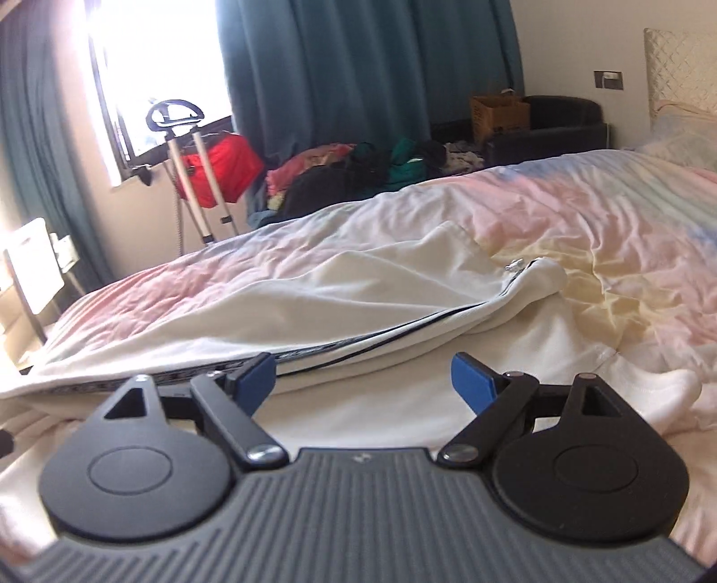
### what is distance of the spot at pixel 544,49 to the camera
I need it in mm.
1284 mm

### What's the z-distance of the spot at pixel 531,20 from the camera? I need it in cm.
124.3 cm

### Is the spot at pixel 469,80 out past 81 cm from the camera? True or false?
True

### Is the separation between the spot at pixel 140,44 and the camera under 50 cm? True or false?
False

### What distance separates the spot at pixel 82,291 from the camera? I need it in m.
1.399 m

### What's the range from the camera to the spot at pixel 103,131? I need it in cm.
130.7 cm

